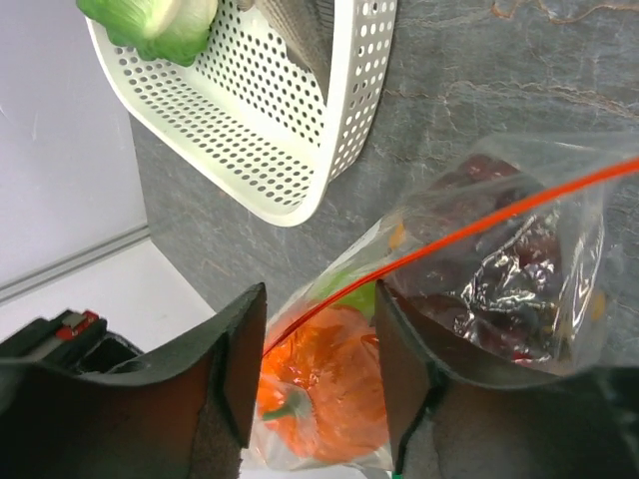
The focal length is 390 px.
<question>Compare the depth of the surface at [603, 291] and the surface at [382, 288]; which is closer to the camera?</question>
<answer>The surface at [382, 288]</answer>
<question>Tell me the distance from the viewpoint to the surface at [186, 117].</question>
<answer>43.2 cm</answer>
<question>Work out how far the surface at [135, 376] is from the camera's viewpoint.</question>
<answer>6.2 cm</answer>
